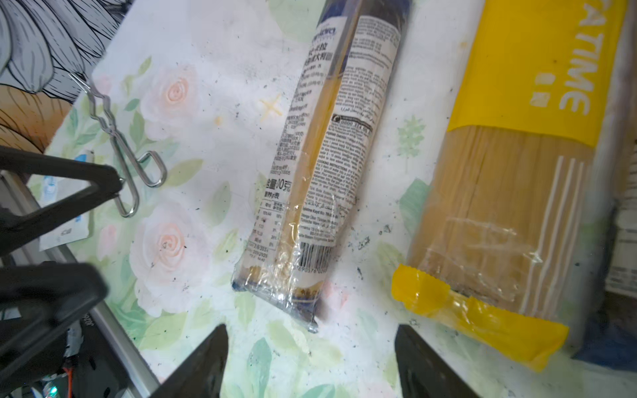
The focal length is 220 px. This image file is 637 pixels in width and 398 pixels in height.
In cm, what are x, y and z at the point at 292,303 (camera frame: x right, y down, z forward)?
(-1.5, 6.4, 16.3)

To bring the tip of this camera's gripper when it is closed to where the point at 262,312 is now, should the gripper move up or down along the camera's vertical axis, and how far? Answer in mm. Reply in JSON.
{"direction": "down", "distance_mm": 35}

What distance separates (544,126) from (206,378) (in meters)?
0.209

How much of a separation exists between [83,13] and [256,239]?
47.4cm

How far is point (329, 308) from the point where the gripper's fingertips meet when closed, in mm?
94

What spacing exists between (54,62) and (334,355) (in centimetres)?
56.2

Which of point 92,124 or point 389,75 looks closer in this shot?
point 389,75

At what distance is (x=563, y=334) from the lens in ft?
0.394

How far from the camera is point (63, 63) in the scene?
14.09 inches

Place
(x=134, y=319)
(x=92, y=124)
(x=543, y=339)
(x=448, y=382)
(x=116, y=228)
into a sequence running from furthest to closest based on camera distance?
(x=92, y=124)
(x=116, y=228)
(x=134, y=319)
(x=543, y=339)
(x=448, y=382)

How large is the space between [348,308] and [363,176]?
103 mm

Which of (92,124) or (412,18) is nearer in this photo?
(412,18)

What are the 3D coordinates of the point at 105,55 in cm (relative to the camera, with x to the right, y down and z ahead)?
(-30.9, -21.8, 33.4)

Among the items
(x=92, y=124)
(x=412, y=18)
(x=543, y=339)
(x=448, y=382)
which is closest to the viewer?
(x=448, y=382)

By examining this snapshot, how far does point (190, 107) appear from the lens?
0.872ft

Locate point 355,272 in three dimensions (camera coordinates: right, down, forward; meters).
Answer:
(0.035, 0.047, 0.182)

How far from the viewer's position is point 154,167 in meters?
0.268

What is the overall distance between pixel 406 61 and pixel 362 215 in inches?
5.31

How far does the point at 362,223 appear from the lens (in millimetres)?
186

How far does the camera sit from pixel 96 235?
27.8cm

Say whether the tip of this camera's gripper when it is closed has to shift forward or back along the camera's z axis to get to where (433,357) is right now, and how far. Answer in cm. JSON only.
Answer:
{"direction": "back", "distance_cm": 2.1}

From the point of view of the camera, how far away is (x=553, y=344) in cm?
12.0

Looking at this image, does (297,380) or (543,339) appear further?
(297,380)

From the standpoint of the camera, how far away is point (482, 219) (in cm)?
13.6

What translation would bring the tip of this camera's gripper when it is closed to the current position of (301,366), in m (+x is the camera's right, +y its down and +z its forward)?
(-0.008, 0.069, 0.088)

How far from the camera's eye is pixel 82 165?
13.3cm
